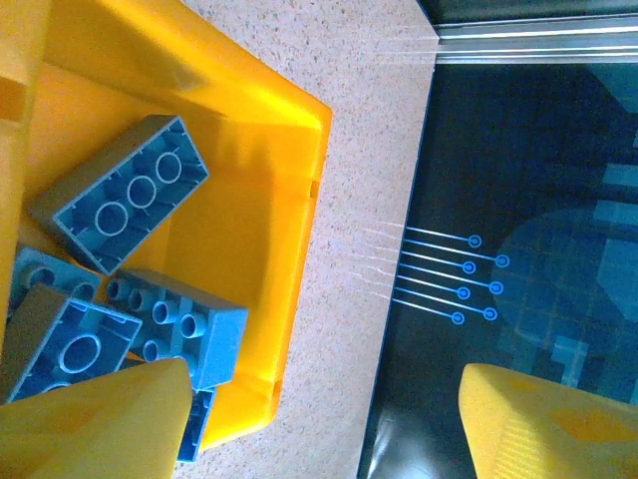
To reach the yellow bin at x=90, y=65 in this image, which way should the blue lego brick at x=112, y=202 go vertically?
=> Up.
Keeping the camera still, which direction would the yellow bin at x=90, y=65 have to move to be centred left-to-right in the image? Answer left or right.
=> Right.
